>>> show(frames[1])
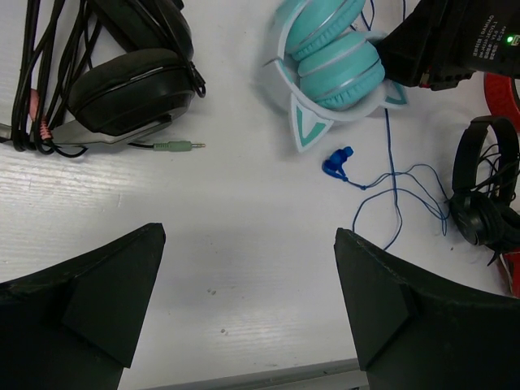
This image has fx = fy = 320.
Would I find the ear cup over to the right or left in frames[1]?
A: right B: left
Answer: A
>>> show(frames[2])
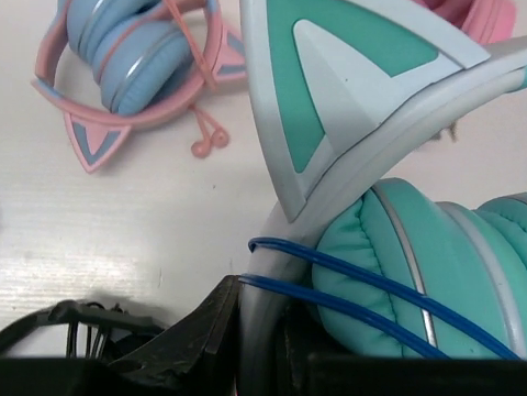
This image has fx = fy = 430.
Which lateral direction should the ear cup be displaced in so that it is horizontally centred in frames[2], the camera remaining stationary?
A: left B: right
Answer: B
